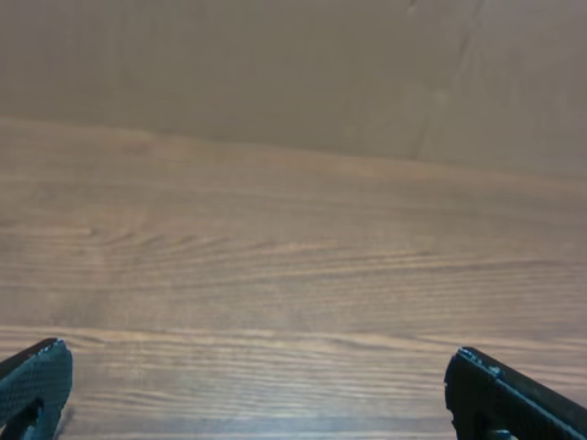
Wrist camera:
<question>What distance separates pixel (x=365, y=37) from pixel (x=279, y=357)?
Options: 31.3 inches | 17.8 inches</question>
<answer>17.8 inches</answer>
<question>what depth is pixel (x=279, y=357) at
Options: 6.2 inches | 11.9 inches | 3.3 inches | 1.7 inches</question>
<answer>11.9 inches</answer>
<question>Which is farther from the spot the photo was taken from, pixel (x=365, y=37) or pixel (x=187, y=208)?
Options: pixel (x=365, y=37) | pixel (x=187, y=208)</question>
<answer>pixel (x=365, y=37)</answer>
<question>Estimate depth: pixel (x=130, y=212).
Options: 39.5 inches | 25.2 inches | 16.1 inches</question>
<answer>16.1 inches</answer>
